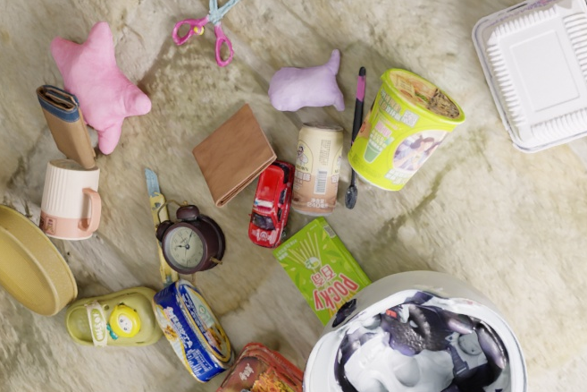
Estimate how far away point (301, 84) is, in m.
1.06
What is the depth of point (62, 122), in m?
1.19
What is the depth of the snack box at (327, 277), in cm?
110.8
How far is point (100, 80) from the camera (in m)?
1.18
